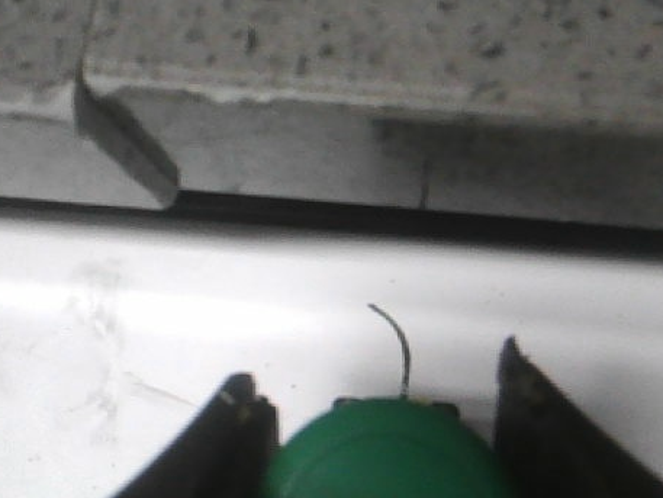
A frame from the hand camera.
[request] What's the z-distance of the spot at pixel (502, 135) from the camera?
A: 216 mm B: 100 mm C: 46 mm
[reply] B
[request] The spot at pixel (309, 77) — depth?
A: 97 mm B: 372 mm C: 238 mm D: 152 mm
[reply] A
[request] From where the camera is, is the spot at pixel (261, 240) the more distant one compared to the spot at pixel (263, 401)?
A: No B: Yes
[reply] B
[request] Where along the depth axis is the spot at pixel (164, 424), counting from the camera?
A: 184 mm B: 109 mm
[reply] A
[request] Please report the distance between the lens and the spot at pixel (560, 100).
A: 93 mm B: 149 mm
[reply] A
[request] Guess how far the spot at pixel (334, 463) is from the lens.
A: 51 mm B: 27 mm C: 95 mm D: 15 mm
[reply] C
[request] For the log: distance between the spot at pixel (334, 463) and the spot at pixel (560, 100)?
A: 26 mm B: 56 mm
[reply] B
